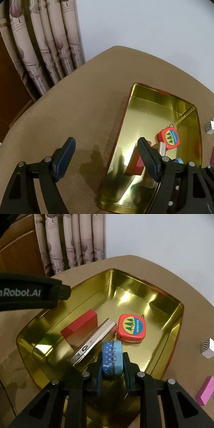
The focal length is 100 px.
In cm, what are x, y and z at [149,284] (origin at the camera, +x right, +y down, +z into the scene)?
(9.1, -8.0, 19.6)

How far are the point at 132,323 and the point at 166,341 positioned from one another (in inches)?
2.97

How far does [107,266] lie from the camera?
354 millimetres

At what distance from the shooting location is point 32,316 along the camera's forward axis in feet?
0.65

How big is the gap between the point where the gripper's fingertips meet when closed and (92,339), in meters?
0.03

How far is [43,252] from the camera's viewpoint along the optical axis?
0.46 metres

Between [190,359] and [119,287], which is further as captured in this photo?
[119,287]

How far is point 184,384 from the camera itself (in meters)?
0.11

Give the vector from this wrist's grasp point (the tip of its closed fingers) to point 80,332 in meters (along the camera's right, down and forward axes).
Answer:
(-0.048, -0.022, 0.024)

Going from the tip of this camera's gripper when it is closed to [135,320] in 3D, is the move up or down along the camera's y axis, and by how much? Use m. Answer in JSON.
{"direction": "up", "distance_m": 0.042}

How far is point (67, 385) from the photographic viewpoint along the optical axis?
0.06 m

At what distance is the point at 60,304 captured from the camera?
0.17 m

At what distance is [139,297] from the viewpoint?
231 millimetres

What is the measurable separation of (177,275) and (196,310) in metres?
0.23

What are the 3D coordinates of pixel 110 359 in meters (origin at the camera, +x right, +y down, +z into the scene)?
(0.004, 0.039, 0.098)

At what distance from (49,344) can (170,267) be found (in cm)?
53.7

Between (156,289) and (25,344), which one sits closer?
(25,344)

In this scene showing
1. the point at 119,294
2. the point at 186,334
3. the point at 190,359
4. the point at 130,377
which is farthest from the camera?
the point at 119,294

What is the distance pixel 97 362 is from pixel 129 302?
6.28 inches

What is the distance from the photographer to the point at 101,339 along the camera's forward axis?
138 mm

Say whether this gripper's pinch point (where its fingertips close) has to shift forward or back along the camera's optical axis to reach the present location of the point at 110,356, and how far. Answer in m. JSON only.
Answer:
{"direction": "back", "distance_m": 0.028}

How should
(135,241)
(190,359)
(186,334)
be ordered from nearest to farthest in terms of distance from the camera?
(190,359) → (186,334) → (135,241)

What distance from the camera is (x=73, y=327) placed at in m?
0.14

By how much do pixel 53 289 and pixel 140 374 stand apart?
0.09 metres

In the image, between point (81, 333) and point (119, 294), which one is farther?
point (119, 294)

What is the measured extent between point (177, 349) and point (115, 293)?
0.607 feet

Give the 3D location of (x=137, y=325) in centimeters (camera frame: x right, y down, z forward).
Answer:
(4.9, 0.8, 15.8)
